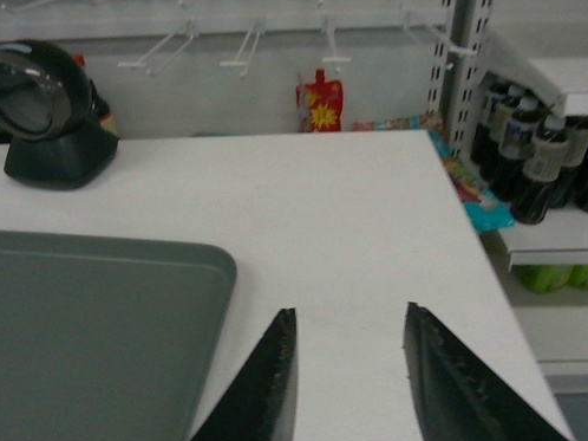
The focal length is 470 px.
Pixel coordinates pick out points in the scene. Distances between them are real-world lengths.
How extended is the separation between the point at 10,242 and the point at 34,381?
0.146 metres

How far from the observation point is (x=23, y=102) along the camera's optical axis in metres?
0.442

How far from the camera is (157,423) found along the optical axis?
27.5cm

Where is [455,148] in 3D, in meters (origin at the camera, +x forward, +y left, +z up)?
(1.056, -0.364, 0.163)

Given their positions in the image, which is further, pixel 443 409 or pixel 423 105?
pixel 423 105

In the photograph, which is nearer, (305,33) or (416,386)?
(416,386)

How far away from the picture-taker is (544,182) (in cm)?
81.9

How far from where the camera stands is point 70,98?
1.428 feet

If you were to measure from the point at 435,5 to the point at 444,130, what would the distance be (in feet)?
0.933

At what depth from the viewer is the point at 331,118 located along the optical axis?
960 mm

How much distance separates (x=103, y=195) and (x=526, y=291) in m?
0.954

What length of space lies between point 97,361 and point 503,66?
0.811 m

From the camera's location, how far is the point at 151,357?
1.022 ft

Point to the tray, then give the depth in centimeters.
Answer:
(50, 351), 32.0 centimeters

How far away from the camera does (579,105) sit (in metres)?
0.649

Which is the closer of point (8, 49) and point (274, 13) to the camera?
point (8, 49)

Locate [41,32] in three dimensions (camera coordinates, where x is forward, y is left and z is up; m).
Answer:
(0.876, 0.465, 0.348)

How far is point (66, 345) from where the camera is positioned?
322 millimetres
